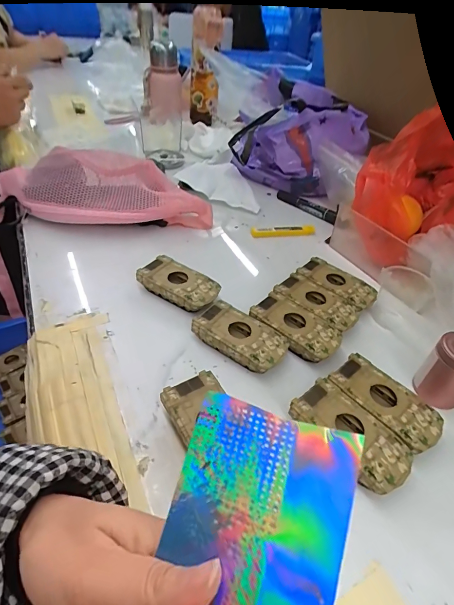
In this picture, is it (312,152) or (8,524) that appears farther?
(312,152)

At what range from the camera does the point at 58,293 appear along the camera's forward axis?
0.424 meters

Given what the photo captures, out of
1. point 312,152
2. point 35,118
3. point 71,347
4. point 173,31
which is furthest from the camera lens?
point 173,31

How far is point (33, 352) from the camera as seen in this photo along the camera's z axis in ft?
1.195

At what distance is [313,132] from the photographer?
60.2 centimetres

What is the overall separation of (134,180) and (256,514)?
529 mm

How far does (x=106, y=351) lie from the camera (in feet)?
1.195

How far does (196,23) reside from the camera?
81.2 cm

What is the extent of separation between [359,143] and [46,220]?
1.829ft

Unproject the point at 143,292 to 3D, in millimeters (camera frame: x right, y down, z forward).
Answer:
(-102, -13, 438)

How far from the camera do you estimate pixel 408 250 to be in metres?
0.433

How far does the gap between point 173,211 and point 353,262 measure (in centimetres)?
29.2

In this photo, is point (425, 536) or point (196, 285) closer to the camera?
point (425, 536)

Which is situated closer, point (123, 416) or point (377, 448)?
point (377, 448)

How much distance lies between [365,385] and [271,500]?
206 millimetres

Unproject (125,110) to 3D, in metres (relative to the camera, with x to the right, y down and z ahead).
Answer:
(-0.256, -0.486, 0.902)

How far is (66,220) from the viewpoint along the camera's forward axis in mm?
505

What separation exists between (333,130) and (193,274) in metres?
0.393

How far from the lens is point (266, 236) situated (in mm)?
556

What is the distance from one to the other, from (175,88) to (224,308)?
74.2cm

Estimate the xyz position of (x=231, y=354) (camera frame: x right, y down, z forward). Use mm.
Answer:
(4, 52, 357)

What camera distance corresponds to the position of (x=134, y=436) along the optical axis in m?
0.300

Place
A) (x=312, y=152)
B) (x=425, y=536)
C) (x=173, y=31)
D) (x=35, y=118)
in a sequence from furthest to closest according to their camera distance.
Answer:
(x=173, y=31), (x=35, y=118), (x=312, y=152), (x=425, y=536)
